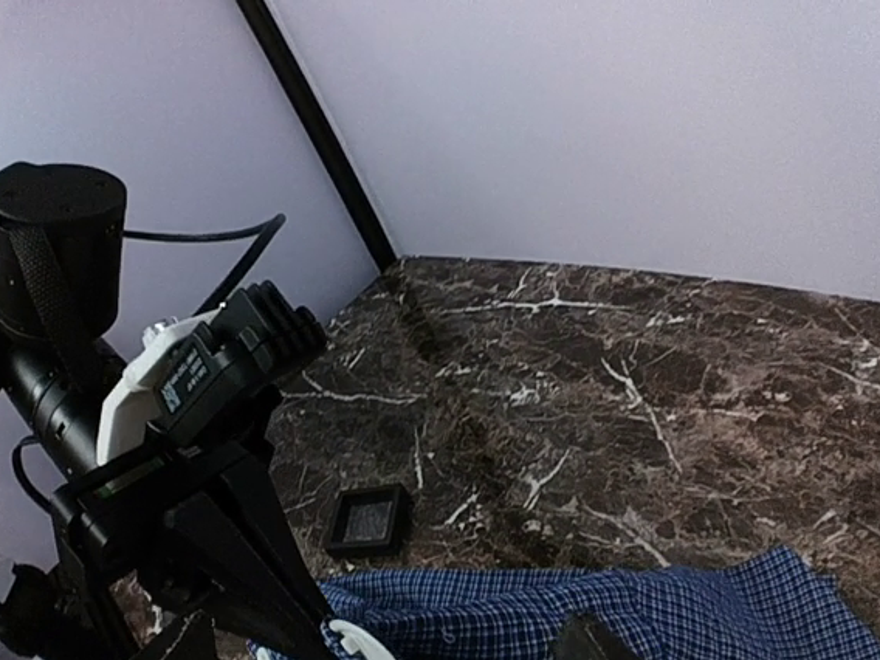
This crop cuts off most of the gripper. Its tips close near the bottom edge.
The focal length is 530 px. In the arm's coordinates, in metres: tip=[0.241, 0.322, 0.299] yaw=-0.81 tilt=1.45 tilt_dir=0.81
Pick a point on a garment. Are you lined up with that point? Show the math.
Garment: pixel (758, 642)
Going straight down, the gripper lands: below the picture
Offset right in the picture ≈ 0.134 m
Offset up in the picture ≈ 0.055 m
Picture right, in the arm's axes = (cos(yaw), sin(yaw)) = (cos(-0.81), sin(-0.81)) = (0.689, -0.724)
Picture up, in the arm's axes = (-sin(yaw), cos(yaw)) = (0.724, 0.689)
Move = offset right × picture right + offset up × picture up = 0.134 × (0.689, -0.724) + 0.055 × (0.724, 0.689) = (0.132, -0.059) m
New position = tip + move = (0.241, 0.322) + (0.132, -0.059) = (0.373, 0.263) m
Length of the move = √(0.132² + (-0.059)²) = 0.145 m
Lined up (within 0.02 m)? 0.145 ≥ 0.02, so no
